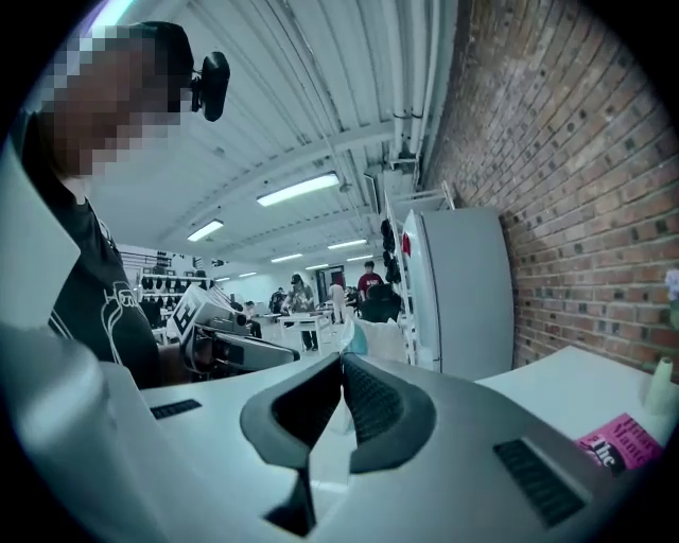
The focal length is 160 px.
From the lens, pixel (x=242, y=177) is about 2.05 meters away.
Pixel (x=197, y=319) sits 0.17 meters from the camera.
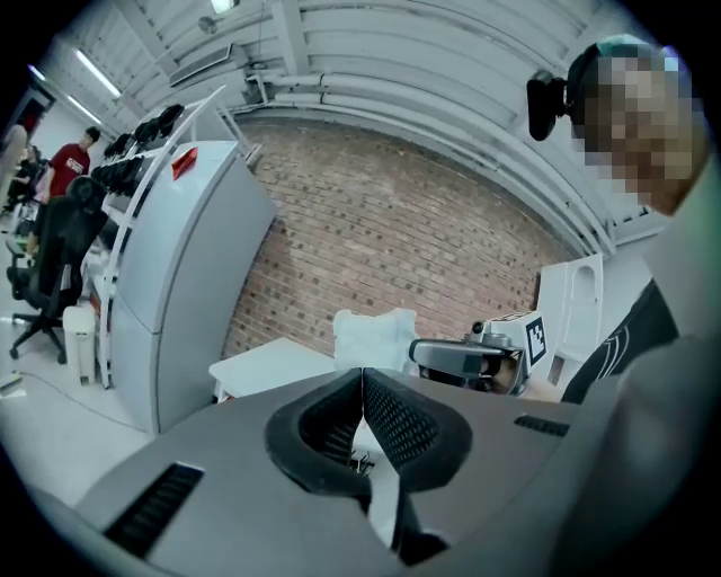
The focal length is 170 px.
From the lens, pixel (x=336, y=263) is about 1.14 meters away.
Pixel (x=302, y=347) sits 1.04 meters from the camera.
